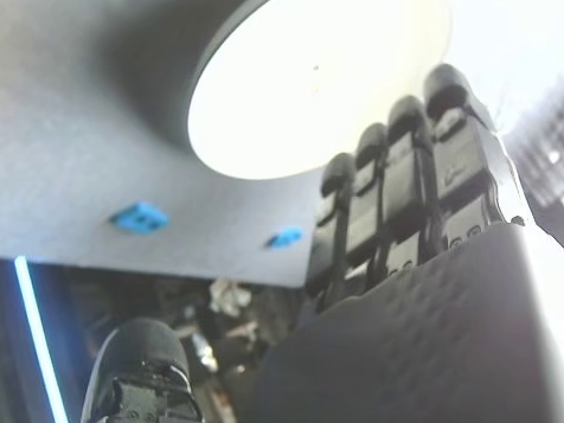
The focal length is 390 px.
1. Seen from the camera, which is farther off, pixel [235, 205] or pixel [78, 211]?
pixel [235, 205]
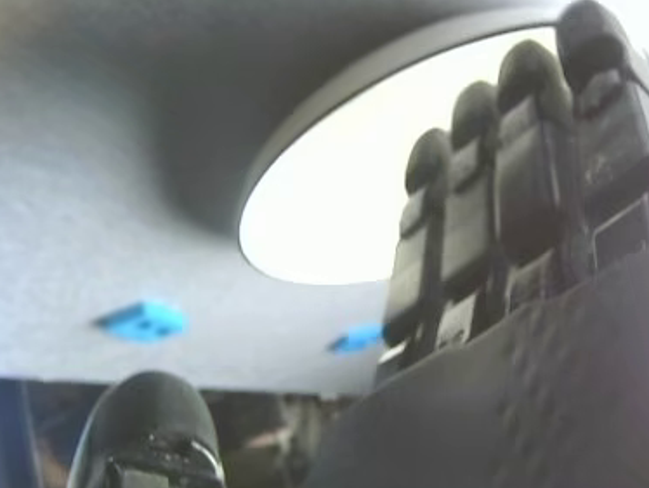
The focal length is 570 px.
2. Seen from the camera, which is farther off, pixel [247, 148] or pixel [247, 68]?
pixel [247, 148]
